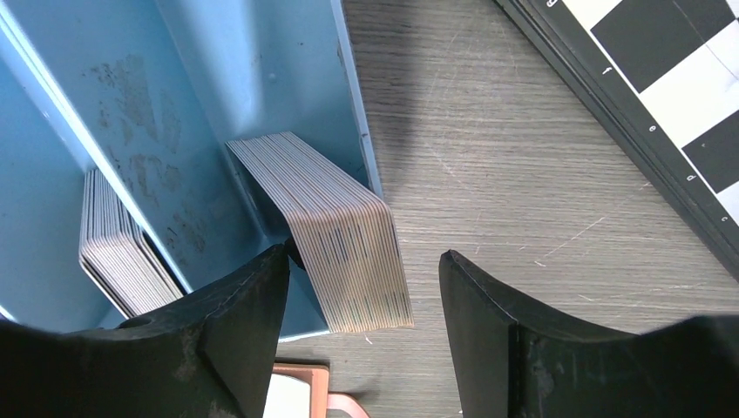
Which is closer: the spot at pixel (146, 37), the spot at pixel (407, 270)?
The spot at pixel (146, 37).
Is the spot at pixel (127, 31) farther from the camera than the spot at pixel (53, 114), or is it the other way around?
Probably the spot at pixel (53, 114).
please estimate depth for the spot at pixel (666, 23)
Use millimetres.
I'd estimate 136 mm.
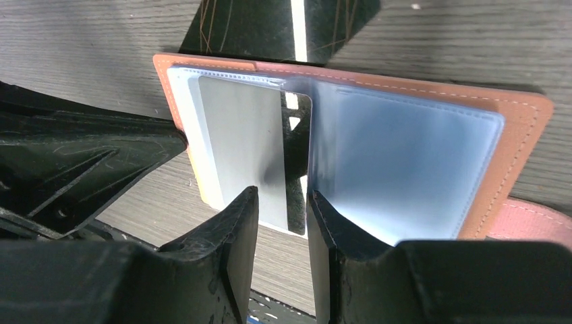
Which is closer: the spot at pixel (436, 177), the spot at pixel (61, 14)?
The spot at pixel (436, 177).
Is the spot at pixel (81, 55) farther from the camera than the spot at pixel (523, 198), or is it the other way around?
Probably the spot at pixel (81, 55).
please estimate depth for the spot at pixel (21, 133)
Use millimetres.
I'd estimate 118 mm.
